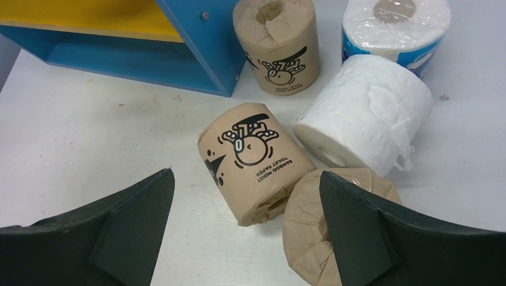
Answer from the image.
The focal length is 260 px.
Query: Looking through the camera, which side of the printed tan roll at (x=257, y=162) does the white roll at (x=355, y=128) sit on, right or left?
A. right
B. left
Result: A. right
Query: From the camera's view, which side of the printed tan roll at (x=257, y=162) should you push, left or right, to slide it toward the white roll at (x=355, y=128)?
A. right
B. left
Result: B. left
